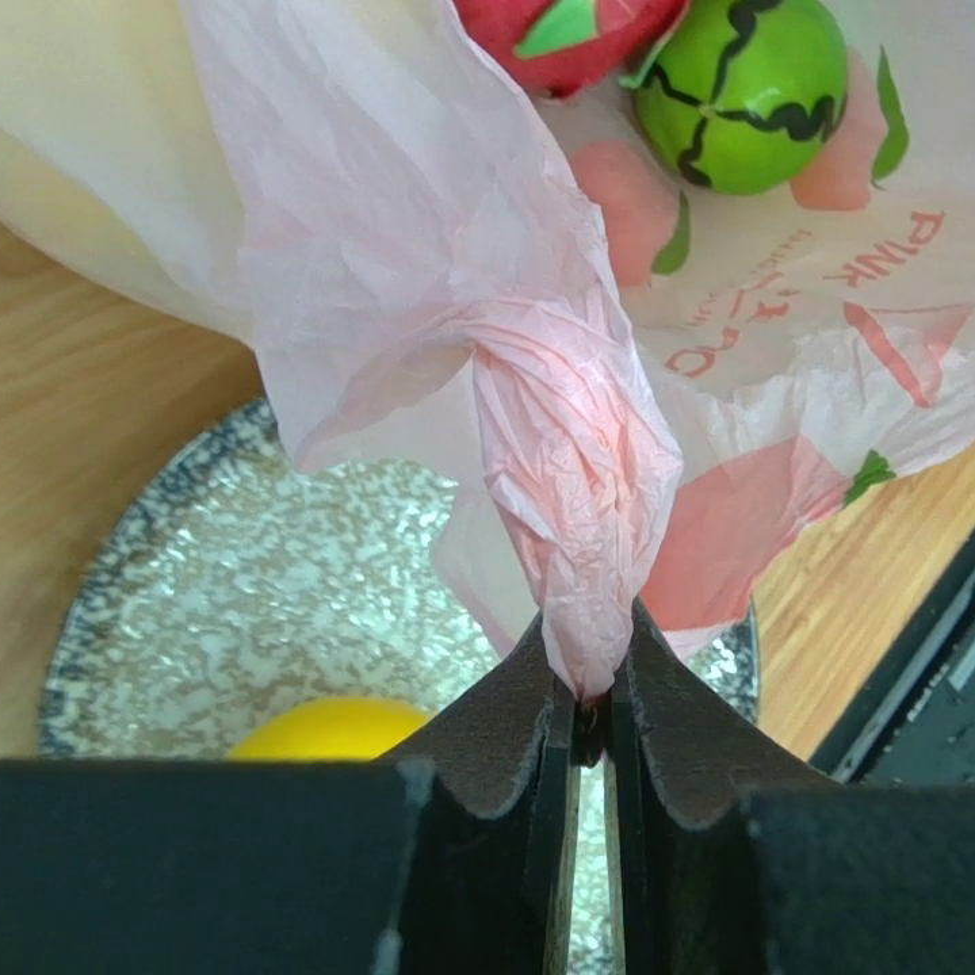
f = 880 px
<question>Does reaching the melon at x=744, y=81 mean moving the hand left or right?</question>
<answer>right</answer>
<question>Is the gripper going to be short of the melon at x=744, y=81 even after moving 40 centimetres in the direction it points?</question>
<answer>No.</answer>
